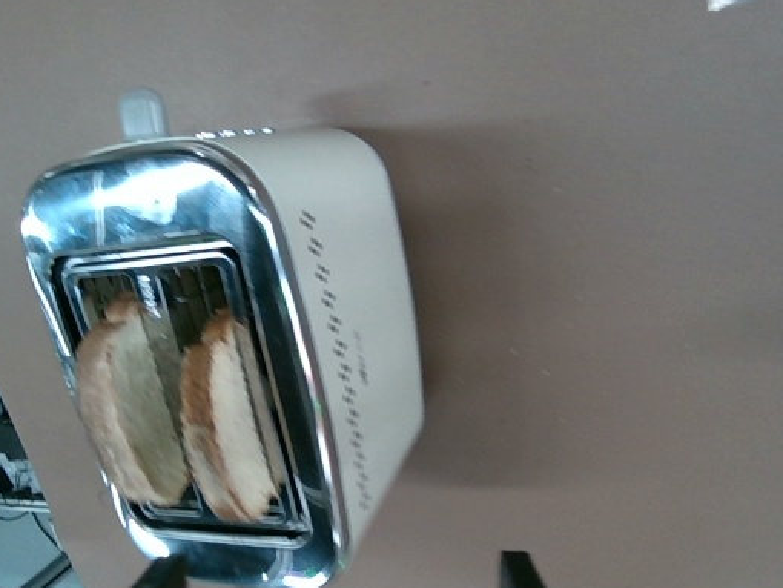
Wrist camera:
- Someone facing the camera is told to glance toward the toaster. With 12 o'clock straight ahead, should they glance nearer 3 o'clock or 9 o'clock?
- 3 o'clock
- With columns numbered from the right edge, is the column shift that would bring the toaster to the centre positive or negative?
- negative
